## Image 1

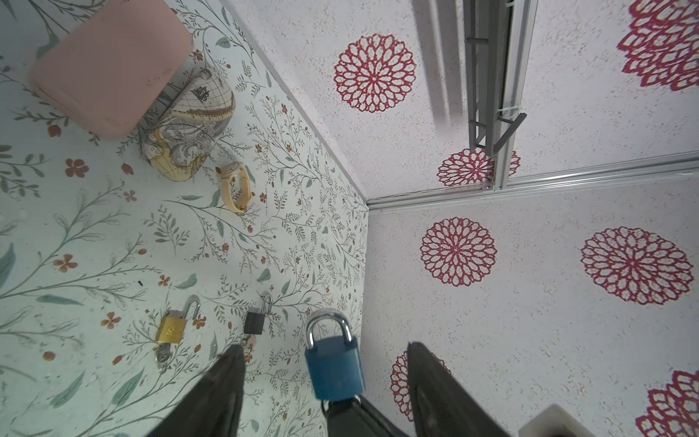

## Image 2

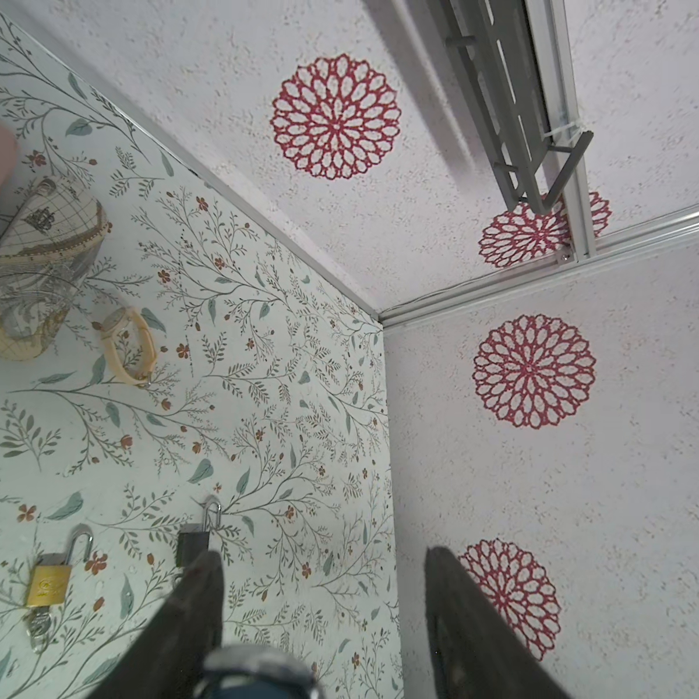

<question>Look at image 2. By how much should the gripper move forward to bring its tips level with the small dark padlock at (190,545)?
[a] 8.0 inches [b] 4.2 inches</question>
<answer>[a] 8.0 inches</answer>
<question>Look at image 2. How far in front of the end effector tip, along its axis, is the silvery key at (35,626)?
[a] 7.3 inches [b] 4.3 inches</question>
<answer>[b] 4.3 inches</answer>
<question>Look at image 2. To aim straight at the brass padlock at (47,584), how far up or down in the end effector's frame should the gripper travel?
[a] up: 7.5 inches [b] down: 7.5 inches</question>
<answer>[b] down: 7.5 inches</answer>
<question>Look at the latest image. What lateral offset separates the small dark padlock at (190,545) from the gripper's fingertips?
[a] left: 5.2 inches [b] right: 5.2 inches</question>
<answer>[a] left: 5.2 inches</answer>
